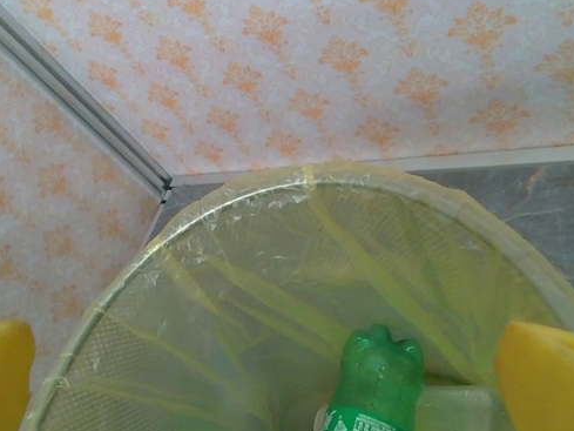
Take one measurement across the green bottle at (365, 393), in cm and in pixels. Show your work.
Real size ≈ 5.7 cm
Edge pixels: (335, 388), (416, 404)
Size in the image = √((416 - 335)² + (404 - 388)²) = 83 px
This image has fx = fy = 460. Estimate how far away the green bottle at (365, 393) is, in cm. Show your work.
Distance = focal length × real size / size in the image = 460 × 5.7 / 83 = 31.6 cm
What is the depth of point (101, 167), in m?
0.77
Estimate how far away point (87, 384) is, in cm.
25.5
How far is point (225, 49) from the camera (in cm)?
56.3
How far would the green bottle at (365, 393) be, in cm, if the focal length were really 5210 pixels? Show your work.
Distance = focal length × real size / size in the image = 5210 × 5.7 / 83 = 357.8 cm
